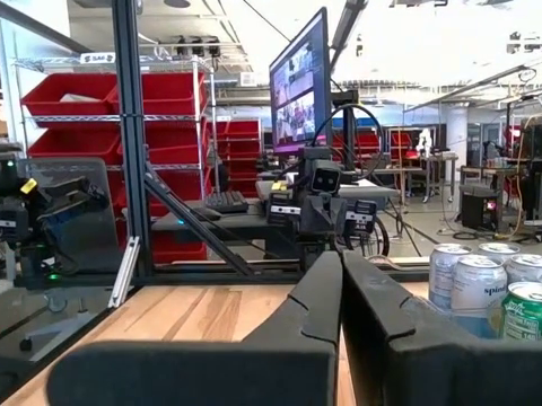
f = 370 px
Operator: How far apart are point <36, 133> and point <463, 61> in real space, point to point? Tell me briefly.
Robot: The Euclidean distance from point <36, 133> to point <463, 61> measures 5.42 metres.
Operator: What's the length of the vector from point <210, 292> to point <189, 120>? Tell me briefly.
Robot: The real-world distance between point <210, 292> and point <189, 120> is approximately 1.99 metres.
Operator: Am I right that point <501, 358> is closer to the camera than point <189, 120>, or not? Write 1 for yes and 0 for no.
Robot: 1
Operator: Is point <210, 292> less than 1 metre out from the lens? Write 1 for yes and 0 for no.
Robot: 1
Operator: Out of point <463, 61> and point <78, 68>, which one is the farther away? Tell me briefly.
Robot: Seen from the camera, of point <463, 61> and point <78, 68> the further one is point <463, 61>.
Operator: Along the viewing direction, how far away is point <36, 133>? Tell me briefly.
Robot: Along the camera's viewing axis, point <36, 133> is 2.62 metres out.
Operator: Depth of point <11, 109> from the viewer? Tell me briefly.
Robot: Point <11, 109> appears at a camera distance of 2.78 metres.
